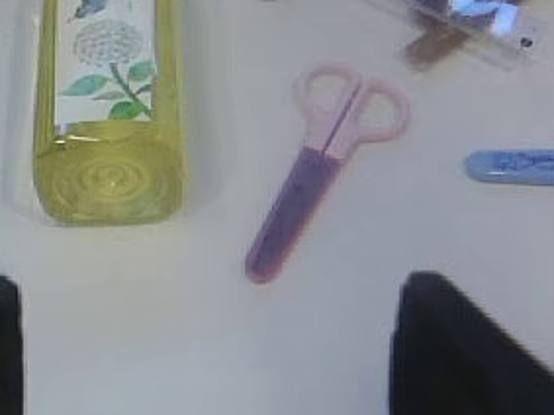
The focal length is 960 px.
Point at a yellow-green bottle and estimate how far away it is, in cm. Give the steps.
Pixel: (106, 75)
Endpoints: (42, 35), (179, 35)
Size in the image = 179 - 42 = 137 px
Actual size ≈ 5.9 cm
Depth = focal length · actual size / size in the image = 960 · 5.9 / 137 = 41.3 cm
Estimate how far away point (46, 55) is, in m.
0.404
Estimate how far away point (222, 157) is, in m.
0.434
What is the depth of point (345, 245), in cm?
40.6
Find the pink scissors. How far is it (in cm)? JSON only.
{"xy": [337, 128], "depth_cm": 44.3}
